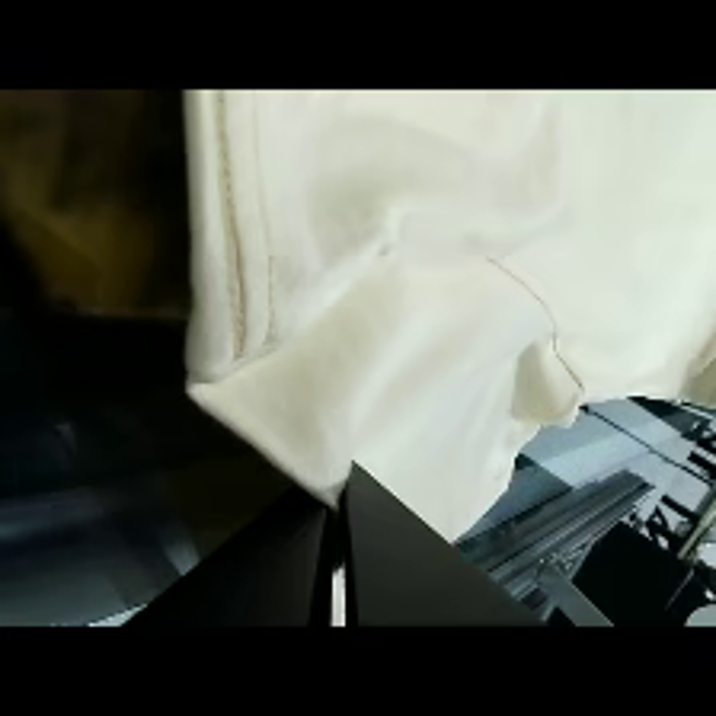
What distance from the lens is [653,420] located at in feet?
2.14

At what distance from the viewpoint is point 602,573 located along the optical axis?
65.5 cm

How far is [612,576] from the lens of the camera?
2.134 feet

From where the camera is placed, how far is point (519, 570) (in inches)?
20.42
